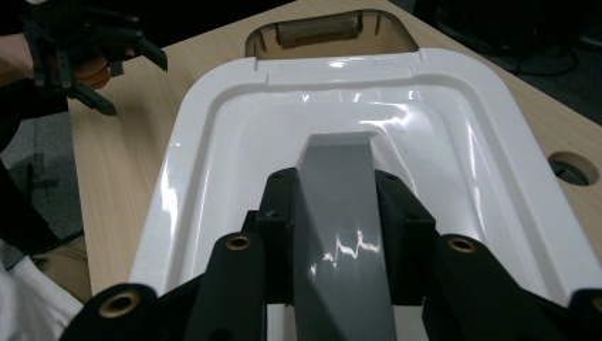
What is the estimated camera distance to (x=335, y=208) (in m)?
0.085

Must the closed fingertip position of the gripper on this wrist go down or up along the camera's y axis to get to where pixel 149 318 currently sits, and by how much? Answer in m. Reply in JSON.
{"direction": "down", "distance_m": 0.019}

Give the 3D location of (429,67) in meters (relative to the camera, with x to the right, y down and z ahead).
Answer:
(0.070, -0.056, 0.166)

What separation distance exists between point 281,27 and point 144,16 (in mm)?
528

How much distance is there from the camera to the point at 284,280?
0.075 metres

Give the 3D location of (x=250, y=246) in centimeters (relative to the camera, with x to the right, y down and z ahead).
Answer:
(-1.1, 1.7, 6.9)

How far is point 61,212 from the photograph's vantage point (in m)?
1.194

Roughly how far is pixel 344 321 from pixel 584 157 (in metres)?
0.438

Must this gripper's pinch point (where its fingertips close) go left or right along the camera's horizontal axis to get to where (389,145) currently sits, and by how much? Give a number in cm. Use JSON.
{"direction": "right", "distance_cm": 3.4}

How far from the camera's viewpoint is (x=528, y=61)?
1510mm

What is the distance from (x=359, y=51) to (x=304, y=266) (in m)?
0.345

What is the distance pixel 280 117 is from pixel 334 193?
0.086 meters

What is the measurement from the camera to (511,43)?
1.486 meters

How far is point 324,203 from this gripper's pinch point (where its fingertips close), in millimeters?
26

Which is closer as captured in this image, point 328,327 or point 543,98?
point 328,327

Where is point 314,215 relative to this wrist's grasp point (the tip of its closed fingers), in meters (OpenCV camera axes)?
(-0.005, 0.004, -0.028)

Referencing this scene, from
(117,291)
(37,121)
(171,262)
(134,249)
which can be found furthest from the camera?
(37,121)

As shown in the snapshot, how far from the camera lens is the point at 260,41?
1.091 ft

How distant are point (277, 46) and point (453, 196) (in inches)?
11.19

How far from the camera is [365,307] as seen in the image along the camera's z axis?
7.0 centimetres

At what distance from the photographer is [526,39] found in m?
1.430

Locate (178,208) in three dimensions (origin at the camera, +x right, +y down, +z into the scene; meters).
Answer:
(-0.045, 0.013, 0.113)

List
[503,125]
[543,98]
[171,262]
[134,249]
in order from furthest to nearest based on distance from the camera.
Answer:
[543,98] → [134,249] → [503,125] → [171,262]

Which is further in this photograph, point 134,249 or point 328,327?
point 134,249

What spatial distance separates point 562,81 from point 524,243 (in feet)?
5.884

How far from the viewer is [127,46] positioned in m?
0.376

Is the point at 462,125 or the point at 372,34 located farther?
the point at 372,34
